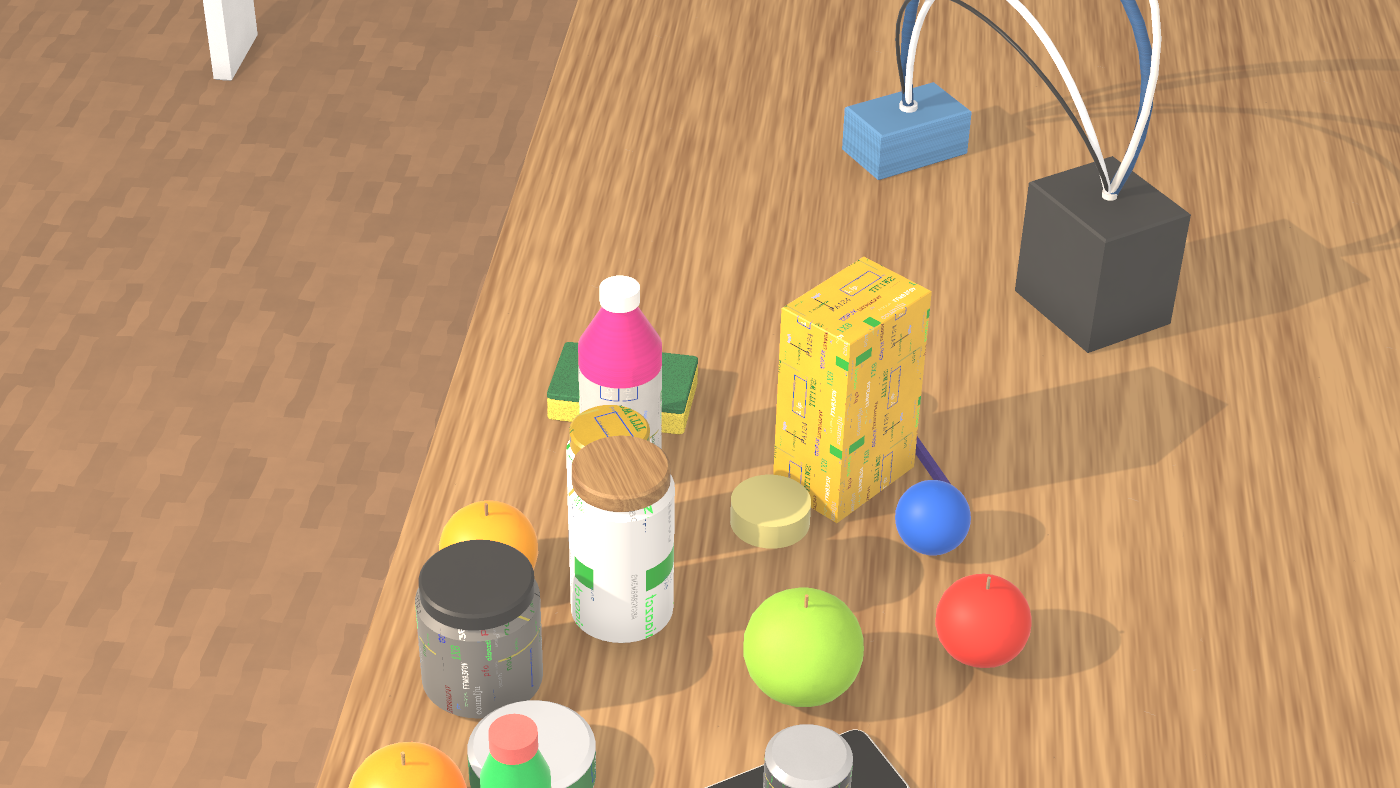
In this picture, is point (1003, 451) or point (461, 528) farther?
point (1003, 451)

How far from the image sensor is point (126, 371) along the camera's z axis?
3085mm

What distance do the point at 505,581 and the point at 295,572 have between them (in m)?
1.36

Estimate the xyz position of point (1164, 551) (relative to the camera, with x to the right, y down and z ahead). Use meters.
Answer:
(0.354, 0.120, 1.641)

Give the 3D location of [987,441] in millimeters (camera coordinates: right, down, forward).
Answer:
(232, 38, 1742)

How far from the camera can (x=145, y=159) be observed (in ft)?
11.60

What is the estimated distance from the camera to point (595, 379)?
5.315 ft

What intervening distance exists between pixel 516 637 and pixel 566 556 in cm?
18.0

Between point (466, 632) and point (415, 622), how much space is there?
136 millimetres

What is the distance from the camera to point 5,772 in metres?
2.48

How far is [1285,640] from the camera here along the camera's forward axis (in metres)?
1.57

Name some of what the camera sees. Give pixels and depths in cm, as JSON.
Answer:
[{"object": "box", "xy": [850, 385], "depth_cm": 158.0}, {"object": "jar", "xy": [479, 628], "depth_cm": 143.6}]

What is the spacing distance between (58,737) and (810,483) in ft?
4.11

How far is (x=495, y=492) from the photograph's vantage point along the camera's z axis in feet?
5.52

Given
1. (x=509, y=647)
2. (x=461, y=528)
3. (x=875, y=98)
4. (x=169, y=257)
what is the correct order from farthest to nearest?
(x=169, y=257) → (x=875, y=98) → (x=461, y=528) → (x=509, y=647)

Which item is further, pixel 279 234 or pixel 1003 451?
pixel 279 234

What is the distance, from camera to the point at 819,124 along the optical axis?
213.1 centimetres

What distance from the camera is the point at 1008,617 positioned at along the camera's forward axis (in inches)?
59.16
